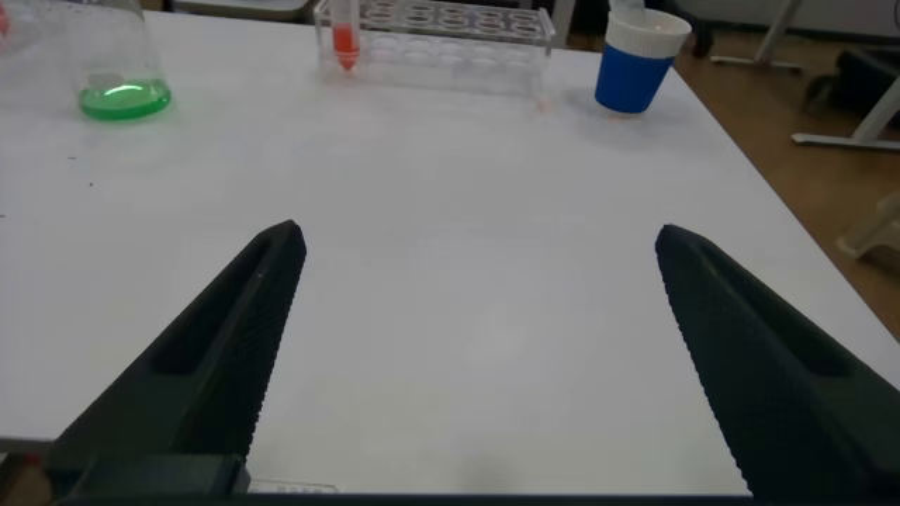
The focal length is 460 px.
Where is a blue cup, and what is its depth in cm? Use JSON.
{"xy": [644, 37], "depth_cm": 42.0}
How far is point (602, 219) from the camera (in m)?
0.362
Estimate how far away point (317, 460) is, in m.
0.215
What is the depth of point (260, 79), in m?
0.487
